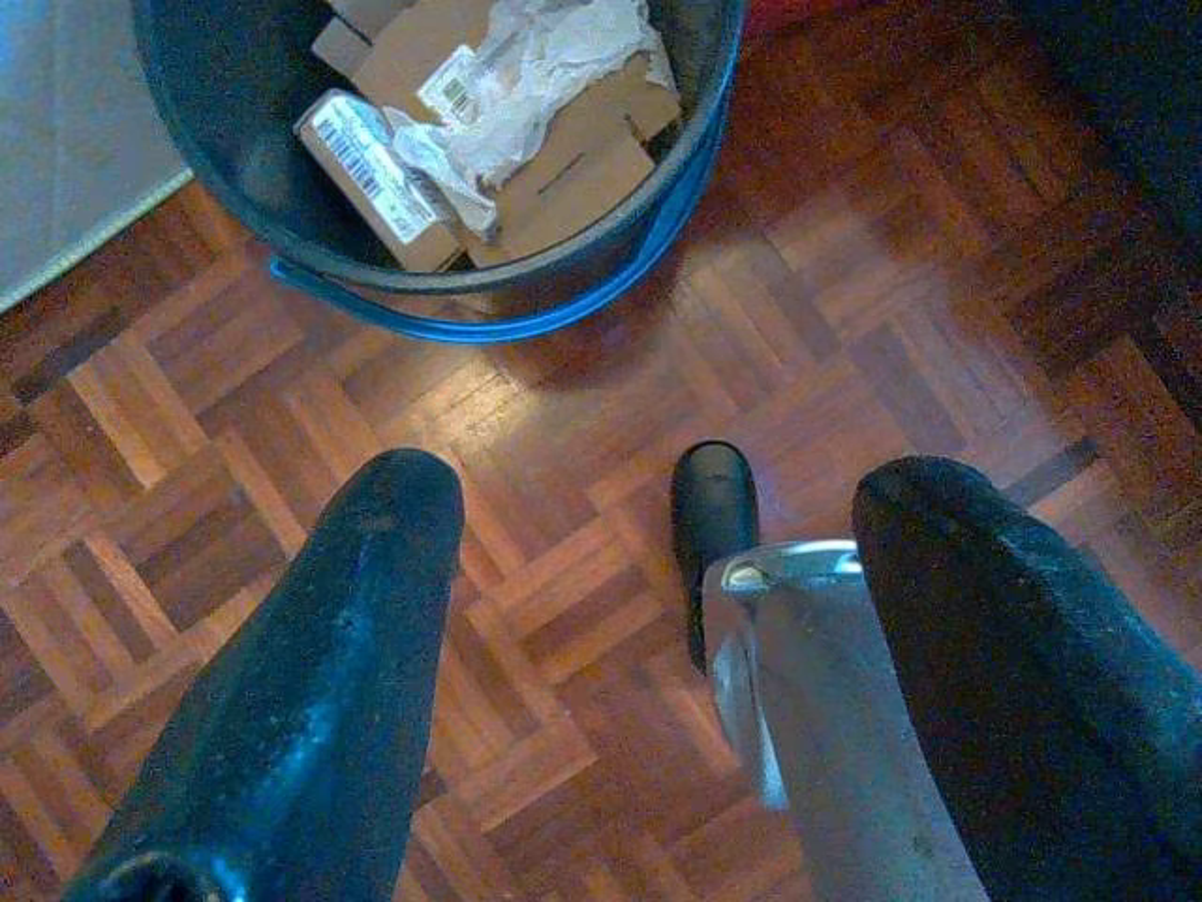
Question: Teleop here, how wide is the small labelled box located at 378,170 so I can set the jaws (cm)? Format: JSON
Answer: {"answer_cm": 4.1}

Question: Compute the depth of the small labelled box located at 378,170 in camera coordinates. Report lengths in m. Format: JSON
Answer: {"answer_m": 0.468}

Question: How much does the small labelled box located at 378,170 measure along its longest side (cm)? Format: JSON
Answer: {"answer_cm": 12.5}

